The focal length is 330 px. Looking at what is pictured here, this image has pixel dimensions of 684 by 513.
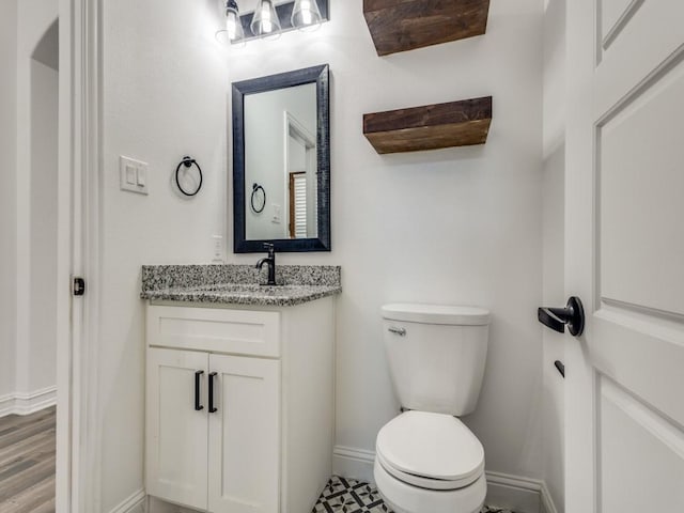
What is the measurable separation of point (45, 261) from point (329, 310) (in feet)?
6.72

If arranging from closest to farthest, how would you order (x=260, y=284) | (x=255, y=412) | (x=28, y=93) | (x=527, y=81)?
(x=255, y=412) < (x=527, y=81) < (x=260, y=284) < (x=28, y=93)

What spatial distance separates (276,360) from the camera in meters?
1.14

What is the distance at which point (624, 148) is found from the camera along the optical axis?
0.49 meters

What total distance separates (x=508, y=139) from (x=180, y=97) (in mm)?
1484

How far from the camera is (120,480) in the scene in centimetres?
121

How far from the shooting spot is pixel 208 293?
1.29 metres

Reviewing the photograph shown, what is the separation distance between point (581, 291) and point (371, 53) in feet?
4.80

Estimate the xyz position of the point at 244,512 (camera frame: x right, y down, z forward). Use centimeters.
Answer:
(-35, 91, 116)

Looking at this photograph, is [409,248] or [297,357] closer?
[297,357]

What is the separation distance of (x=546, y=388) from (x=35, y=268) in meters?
2.97

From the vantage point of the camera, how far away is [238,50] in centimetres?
182

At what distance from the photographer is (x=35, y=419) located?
202cm

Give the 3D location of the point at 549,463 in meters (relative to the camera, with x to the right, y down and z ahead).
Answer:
(0.80, 0.79, 1.25)

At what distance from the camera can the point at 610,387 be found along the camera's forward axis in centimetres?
52

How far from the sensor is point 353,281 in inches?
62.8

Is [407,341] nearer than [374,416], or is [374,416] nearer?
[407,341]

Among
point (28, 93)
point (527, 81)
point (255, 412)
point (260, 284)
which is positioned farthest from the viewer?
point (28, 93)

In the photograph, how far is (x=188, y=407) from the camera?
4.06ft

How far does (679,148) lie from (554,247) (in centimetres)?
93

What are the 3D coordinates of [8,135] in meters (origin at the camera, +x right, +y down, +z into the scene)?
(-2.14, -0.78, 2.10)

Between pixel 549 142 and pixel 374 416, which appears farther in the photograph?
pixel 374 416

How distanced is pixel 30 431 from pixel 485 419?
246 cm
